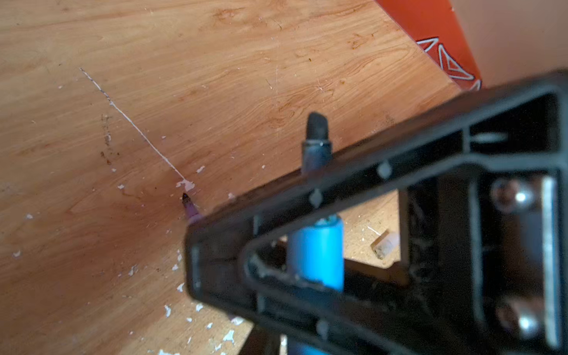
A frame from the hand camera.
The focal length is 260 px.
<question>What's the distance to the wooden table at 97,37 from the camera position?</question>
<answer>about 33.3 cm</answer>
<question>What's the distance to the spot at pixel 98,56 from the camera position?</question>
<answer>about 32.3 cm</answer>
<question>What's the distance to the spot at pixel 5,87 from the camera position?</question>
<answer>about 28.4 cm</answer>
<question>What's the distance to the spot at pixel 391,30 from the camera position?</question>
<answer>about 52.5 cm</answer>
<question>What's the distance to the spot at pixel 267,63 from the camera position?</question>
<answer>about 38.8 cm</answer>
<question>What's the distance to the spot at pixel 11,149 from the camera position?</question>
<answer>about 26.3 cm</answer>
